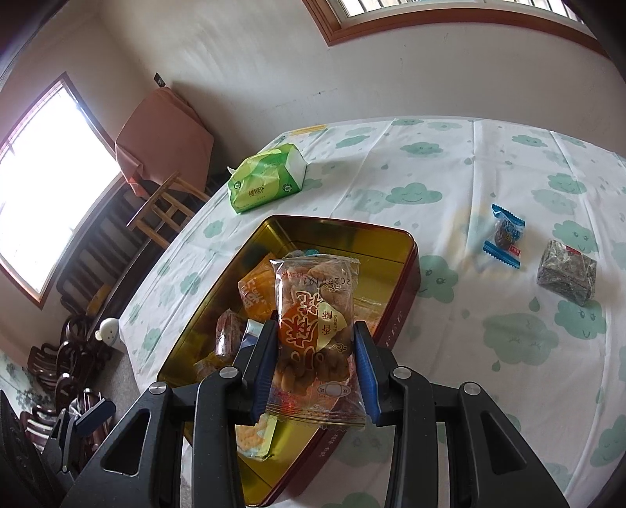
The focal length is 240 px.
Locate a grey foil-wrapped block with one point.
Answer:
(567, 277)

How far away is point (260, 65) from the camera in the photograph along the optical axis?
1077 mm

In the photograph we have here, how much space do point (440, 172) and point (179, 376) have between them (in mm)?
408

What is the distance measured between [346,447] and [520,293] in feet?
0.618

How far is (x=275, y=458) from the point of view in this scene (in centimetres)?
15.3

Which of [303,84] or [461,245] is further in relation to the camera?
[303,84]

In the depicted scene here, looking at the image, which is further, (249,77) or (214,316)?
(249,77)

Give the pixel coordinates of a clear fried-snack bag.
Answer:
(315,328)

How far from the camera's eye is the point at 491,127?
0.288 meters

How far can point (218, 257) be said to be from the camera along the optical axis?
0.371 metres

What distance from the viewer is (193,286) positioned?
35.7 centimetres

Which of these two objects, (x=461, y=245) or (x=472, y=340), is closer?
(x=472, y=340)

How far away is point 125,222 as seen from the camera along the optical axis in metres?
2.001

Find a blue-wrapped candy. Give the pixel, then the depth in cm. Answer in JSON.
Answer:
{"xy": [506, 238], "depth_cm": 16.5}

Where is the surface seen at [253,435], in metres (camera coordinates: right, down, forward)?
(-0.049, 0.137, 0.154)

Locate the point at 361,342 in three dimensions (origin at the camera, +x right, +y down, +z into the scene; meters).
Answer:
(0.021, 0.034, 0.101)

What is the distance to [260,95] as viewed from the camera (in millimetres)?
1304

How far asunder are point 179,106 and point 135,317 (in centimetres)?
218.6

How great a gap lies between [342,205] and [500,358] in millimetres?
259

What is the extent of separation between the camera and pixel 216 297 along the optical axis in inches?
9.62
